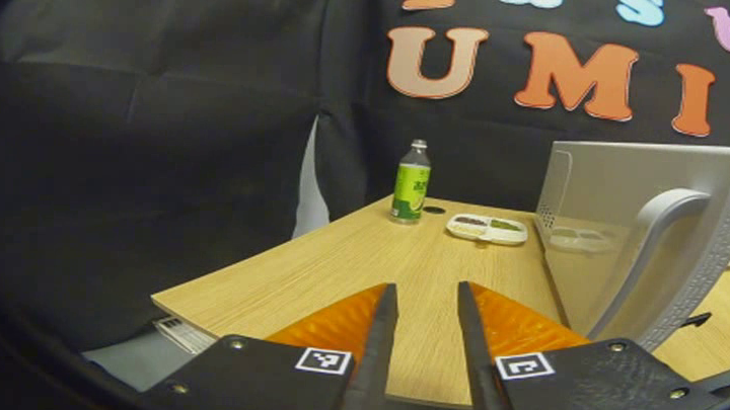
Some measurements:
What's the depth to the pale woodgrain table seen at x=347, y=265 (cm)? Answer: About 44.2 centimetres.
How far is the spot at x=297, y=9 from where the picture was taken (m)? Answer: Looks like 0.897 metres.
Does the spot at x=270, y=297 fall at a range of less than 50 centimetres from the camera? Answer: Yep.
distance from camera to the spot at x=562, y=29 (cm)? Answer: Maybe 71.7 centimetres.
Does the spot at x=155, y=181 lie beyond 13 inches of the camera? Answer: Yep.
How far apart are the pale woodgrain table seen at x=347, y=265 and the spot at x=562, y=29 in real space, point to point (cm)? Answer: ~96.9 centimetres
